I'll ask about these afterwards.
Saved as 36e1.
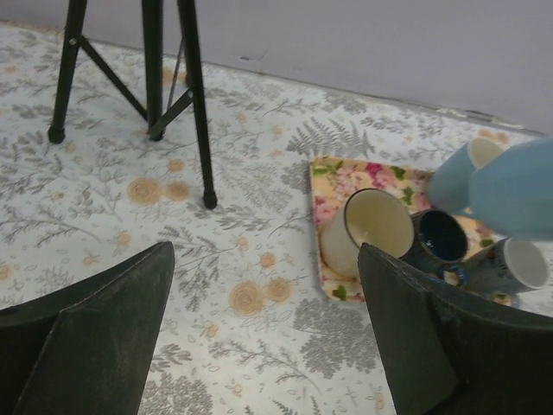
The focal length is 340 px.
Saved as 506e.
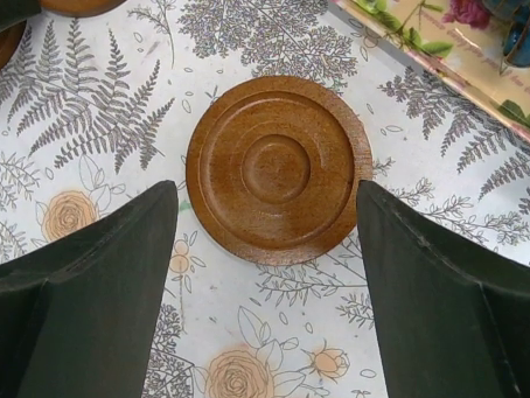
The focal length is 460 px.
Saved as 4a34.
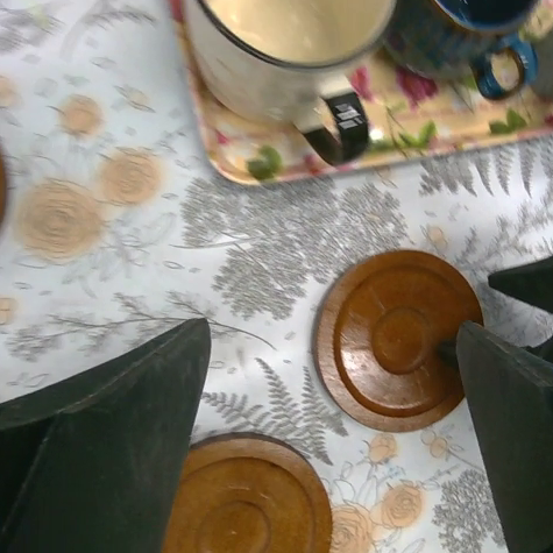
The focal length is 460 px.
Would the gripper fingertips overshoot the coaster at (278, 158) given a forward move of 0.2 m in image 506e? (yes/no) Yes
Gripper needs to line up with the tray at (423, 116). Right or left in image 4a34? Right
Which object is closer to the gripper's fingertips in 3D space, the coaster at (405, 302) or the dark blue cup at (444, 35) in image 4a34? The coaster
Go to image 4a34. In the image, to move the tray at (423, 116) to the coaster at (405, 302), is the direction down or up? Down
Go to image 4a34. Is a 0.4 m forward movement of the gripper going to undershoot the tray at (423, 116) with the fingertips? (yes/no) No
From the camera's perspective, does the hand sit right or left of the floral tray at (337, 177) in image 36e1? Left
